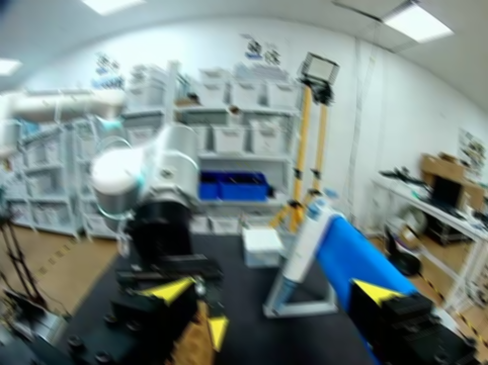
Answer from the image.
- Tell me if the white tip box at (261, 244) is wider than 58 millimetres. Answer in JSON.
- {"value": true}
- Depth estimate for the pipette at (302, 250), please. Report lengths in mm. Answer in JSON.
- {"value_mm": 290}
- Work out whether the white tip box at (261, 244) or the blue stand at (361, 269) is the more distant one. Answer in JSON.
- {"value": "white tip box"}
